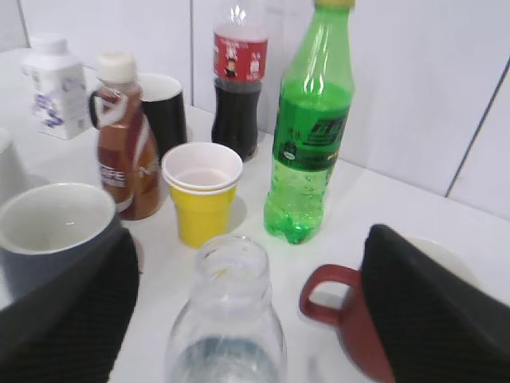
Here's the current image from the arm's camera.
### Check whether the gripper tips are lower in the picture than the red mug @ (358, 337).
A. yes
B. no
B

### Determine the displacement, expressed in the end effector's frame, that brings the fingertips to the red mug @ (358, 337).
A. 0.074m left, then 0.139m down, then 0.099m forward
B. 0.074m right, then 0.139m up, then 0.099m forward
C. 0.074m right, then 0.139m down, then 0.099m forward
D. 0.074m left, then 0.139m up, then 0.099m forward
C

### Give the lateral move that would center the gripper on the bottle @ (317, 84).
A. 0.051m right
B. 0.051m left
A

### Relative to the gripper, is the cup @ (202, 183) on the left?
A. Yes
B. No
A

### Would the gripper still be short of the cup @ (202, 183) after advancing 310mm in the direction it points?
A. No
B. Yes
A

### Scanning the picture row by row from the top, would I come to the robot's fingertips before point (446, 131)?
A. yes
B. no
B

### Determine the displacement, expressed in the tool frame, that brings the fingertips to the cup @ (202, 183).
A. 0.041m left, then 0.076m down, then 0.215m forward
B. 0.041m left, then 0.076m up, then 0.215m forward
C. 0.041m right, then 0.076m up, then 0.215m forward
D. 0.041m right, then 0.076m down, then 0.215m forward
A

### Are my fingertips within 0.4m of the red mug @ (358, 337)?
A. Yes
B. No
A

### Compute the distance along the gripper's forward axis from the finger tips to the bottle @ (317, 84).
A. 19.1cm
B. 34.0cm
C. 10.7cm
A

